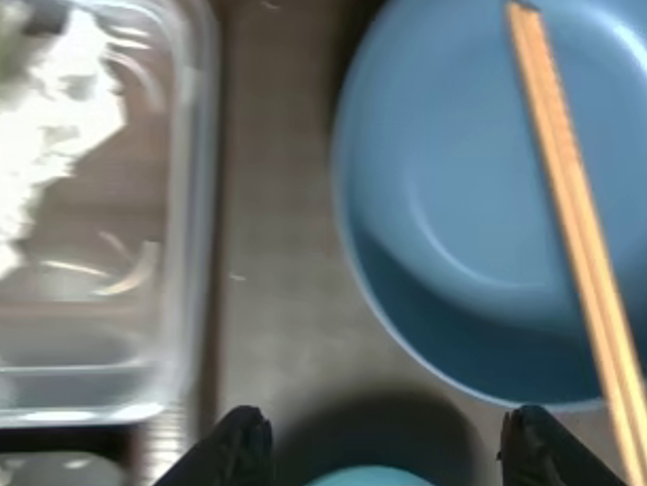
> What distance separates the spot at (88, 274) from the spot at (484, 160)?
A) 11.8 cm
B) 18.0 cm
B
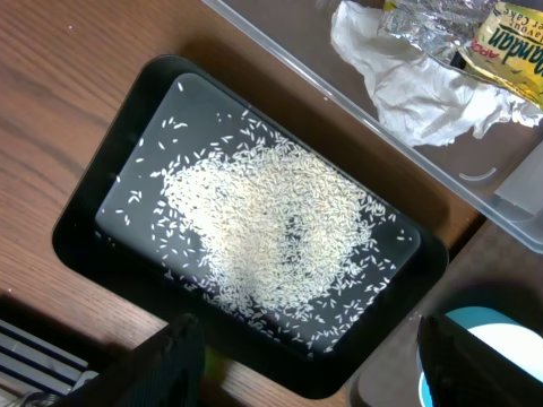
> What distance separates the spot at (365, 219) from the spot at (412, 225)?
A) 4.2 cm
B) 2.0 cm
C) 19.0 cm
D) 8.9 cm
A
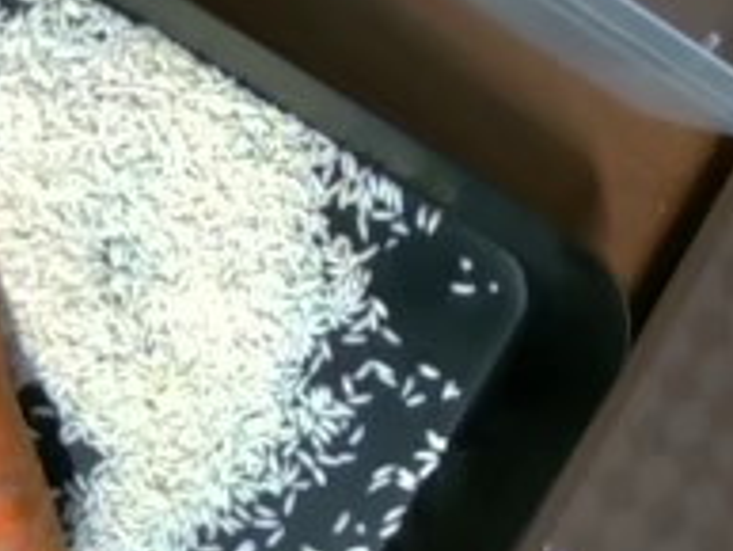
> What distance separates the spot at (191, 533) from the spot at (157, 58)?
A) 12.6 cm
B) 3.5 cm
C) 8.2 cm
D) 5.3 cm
A
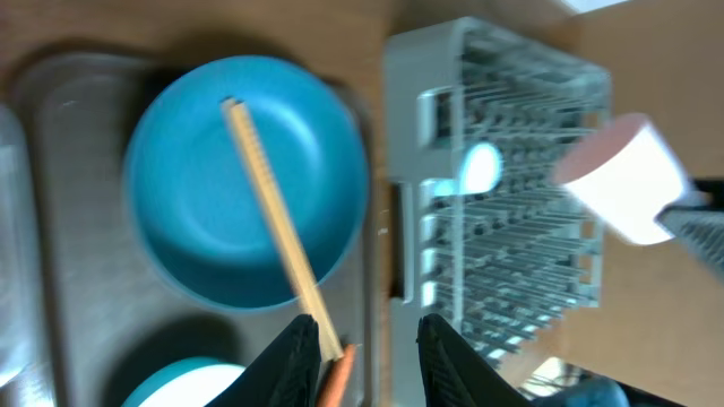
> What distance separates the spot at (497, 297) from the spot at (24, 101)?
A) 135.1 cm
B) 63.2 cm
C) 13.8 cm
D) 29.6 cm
B
